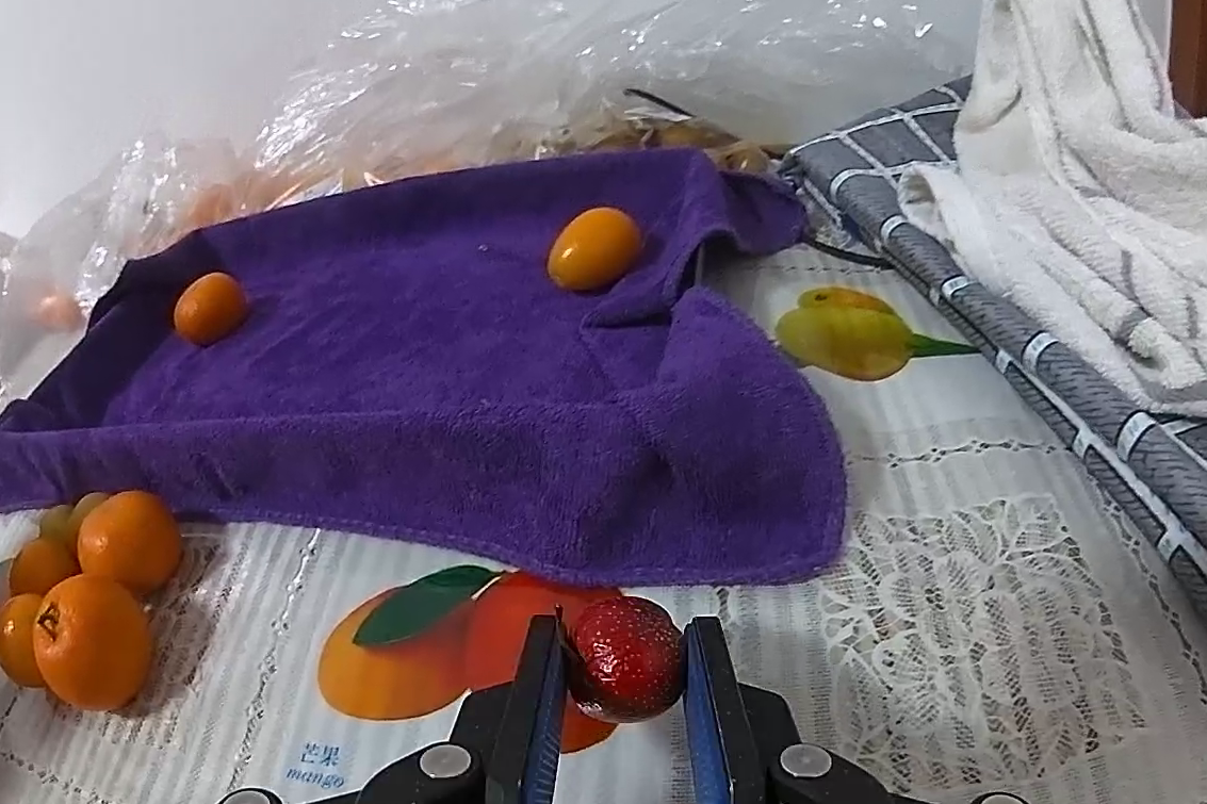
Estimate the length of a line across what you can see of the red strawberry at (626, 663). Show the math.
Physical size ≈ 2.2 cm
Edges: (626, 596), (626, 722)
Size in the image = 722 - 596 = 126 px
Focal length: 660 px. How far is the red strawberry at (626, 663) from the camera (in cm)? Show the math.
Distance = focal length * physical size / size in the image = 660 * 2.2 / 126 = 11.5 cm
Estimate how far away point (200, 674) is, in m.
0.157
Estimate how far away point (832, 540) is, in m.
0.159
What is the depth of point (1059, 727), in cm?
11.6
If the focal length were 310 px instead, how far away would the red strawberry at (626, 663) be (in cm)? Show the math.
Distance = focal length * physical size / size in the image = 310 * 2.2 / 126 = 5.4 cm
